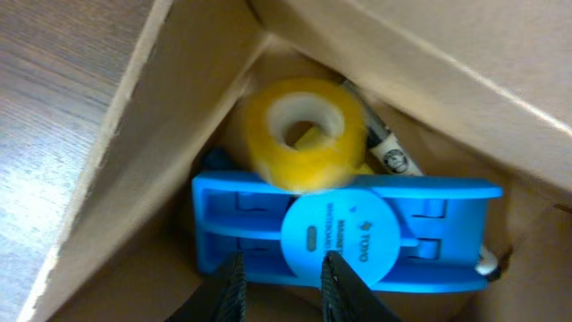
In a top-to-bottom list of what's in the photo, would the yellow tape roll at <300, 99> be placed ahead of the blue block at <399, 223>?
Yes.

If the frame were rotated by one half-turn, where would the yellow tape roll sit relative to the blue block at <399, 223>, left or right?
Right.

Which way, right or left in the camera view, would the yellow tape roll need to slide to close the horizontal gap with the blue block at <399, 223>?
Right.

